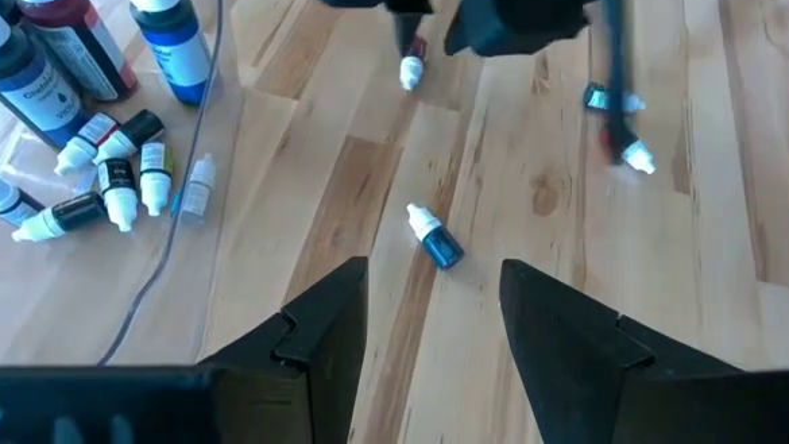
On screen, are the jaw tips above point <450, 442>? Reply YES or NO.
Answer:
YES.
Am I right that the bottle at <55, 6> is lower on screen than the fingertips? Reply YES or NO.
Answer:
NO.
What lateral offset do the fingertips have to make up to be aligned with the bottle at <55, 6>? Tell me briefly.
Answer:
21.0 centimetres to the left.
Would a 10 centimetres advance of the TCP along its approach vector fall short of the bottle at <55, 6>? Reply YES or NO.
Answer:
YES
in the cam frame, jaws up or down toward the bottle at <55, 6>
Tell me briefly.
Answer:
Up, toward the bottle at <55, 6>.
